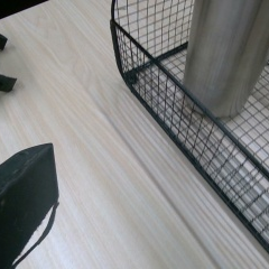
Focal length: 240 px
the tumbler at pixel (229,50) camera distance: 22 centimeters
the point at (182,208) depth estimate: 26 centimeters
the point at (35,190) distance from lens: 7 centimeters
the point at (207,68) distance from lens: 24 centimeters
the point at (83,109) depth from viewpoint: 34 centimeters
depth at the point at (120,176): 29 centimeters
